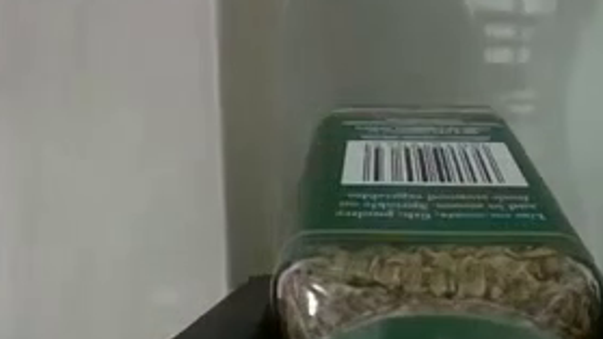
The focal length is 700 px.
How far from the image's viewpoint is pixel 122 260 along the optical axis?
8.73 inches

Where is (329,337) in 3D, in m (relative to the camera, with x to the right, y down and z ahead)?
(0.003, 0.018, 0.073)

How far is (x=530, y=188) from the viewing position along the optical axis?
98 mm

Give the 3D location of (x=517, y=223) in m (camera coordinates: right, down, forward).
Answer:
(0.028, 0.007, 0.087)

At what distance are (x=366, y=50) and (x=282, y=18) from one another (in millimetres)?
25

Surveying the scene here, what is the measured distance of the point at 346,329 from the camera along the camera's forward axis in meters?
0.074

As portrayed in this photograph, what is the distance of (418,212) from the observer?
0.090 m

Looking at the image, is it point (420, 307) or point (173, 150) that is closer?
point (420, 307)

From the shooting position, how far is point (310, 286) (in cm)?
8.1

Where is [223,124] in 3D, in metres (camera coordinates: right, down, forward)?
(-0.022, -0.013, 0.208)

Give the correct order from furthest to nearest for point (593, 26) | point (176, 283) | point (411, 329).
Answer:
point (176, 283) > point (593, 26) > point (411, 329)

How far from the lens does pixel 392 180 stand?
10.0cm

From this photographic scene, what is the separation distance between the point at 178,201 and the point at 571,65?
12.2cm

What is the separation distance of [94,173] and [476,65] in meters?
0.117

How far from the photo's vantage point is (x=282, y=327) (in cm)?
8.4

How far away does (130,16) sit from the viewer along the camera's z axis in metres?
0.202

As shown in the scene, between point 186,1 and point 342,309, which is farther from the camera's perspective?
point 186,1

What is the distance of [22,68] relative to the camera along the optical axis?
0.208 m

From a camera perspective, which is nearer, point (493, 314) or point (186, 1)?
point (493, 314)

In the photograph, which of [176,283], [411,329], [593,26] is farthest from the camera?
[176,283]

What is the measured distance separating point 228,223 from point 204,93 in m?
0.040

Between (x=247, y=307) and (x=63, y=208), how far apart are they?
14.3 cm

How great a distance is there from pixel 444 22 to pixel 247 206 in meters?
0.079
